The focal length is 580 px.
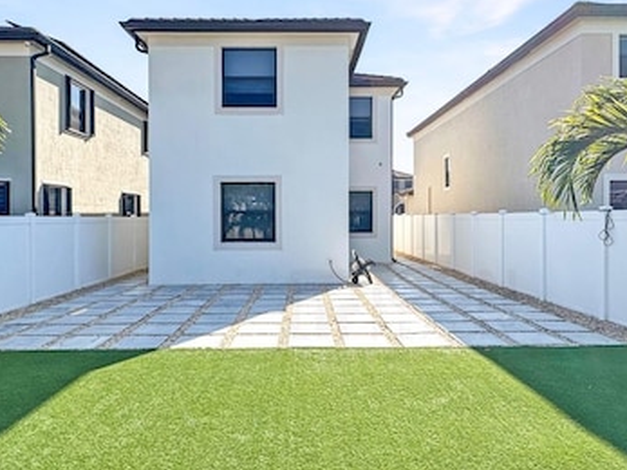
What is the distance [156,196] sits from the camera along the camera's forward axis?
1348cm

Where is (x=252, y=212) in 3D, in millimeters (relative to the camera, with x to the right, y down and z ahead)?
(-1455, -550, 13639)

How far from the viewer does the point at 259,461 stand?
4.10 meters

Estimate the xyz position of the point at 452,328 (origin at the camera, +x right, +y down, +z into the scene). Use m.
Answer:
(2.10, 1.39, 8.76)

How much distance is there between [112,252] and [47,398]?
33.3 feet

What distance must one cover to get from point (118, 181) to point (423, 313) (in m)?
13.6

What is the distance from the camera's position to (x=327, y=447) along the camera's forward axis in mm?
4355

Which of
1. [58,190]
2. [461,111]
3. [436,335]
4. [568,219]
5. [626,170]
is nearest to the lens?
[436,335]

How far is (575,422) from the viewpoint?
16.0ft

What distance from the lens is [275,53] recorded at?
13411 mm

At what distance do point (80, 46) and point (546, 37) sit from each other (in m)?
12.5

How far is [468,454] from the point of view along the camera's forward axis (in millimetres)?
4215

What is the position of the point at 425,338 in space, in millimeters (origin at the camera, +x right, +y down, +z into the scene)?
(1547, 1425, 8019)

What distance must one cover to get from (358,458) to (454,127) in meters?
19.9

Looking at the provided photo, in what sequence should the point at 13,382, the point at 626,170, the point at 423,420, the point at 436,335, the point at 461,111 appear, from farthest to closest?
1. the point at 461,111
2. the point at 626,170
3. the point at 436,335
4. the point at 13,382
5. the point at 423,420

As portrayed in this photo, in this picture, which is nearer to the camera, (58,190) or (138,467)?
(138,467)

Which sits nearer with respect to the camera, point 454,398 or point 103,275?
point 454,398

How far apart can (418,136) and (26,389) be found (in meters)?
24.1

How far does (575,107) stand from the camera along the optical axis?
246 inches

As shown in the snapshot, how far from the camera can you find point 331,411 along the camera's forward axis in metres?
5.14

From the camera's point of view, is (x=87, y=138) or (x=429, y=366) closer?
(x=429, y=366)

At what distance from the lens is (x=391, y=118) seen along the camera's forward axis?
19456 mm

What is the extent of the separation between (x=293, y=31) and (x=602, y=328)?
889 cm
